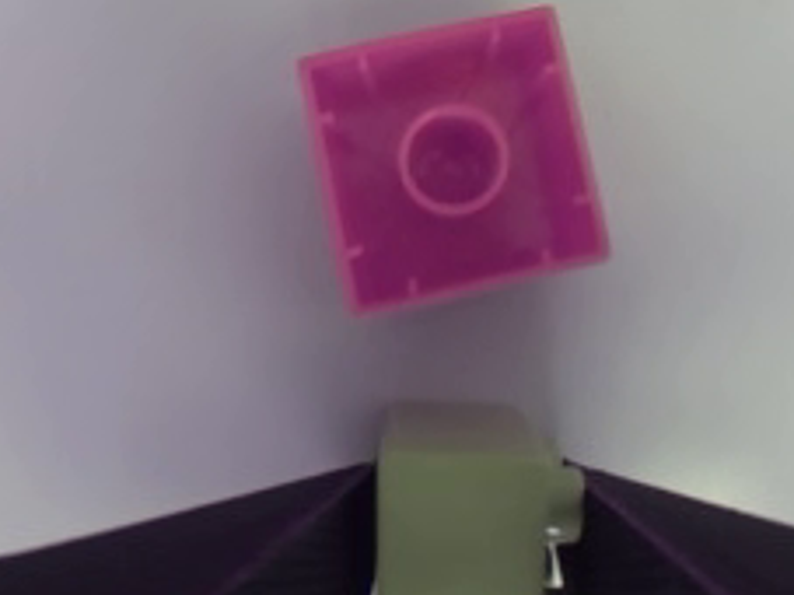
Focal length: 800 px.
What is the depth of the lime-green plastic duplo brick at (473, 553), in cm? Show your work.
True span: about 1.9 cm
Endpoints: (380, 551), (544, 555)
Span in the image = sqrt((544 - 380)^2 + (555 - 551)^2) = 164 px
Depth = focal length * true span / span in the image = 800 * 1.9 / 164 = 9.3 cm
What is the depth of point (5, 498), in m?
0.112
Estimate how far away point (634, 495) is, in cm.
8.4
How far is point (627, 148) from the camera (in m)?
0.117
